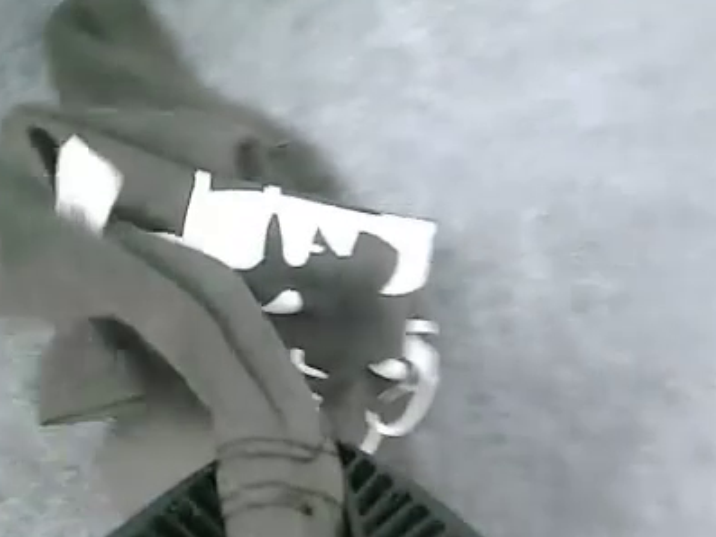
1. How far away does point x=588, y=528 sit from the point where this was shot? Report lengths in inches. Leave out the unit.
12.9
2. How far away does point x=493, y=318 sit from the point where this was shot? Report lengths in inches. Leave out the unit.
12.5
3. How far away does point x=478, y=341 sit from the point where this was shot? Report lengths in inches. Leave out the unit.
12.4
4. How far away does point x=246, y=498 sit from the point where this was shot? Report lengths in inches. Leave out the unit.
4.4
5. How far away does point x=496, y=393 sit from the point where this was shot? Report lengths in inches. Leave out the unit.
12.5
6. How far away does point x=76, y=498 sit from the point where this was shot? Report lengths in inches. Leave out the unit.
10.7
